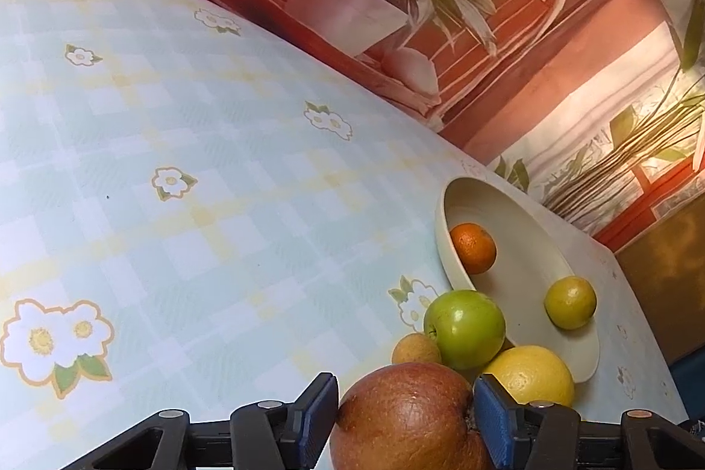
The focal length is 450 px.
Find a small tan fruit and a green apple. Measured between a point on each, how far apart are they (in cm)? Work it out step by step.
Small tan fruit: at (414, 347), depth ≈ 22.3 cm
Green apple: at (464, 323), depth ≈ 23.7 cm
Offset in the image plane ≈ 2.9 cm
Depth offset = 23.7 − 22.3 = 1.4 cm
Distance = √(offset in the image plane² + depth offset²) = √(2.9² + 1.4²) = 3.2 cm
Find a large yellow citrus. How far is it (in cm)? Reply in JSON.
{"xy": [531, 372], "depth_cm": 23.3}
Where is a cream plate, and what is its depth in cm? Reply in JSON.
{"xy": [528, 263], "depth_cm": 41.3}
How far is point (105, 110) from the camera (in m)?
0.19
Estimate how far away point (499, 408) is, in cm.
11.8
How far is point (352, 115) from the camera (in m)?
0.36
